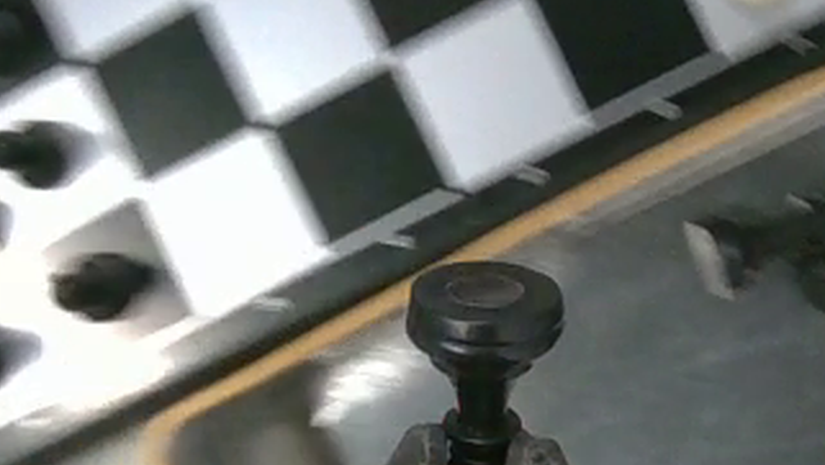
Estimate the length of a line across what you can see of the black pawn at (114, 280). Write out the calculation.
Actual span ≈ 2.2 cm
Endpoints: (61, 307), (146, 265)
Span in the image = √((146 - 61)² + (307 - 265)²) = 95 px
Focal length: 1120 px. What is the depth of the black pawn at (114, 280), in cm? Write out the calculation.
Depth = focal length · actual span / span in the image = 1120 · 2.2 / 95 = 25.9 cm
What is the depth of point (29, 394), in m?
0.257
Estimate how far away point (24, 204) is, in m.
0.253
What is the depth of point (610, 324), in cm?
25.8
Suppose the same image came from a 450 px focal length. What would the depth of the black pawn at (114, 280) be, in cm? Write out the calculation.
Depth = focal length · actual span / span in the image = 450 · 2.2 / 95 = 10.4 cm
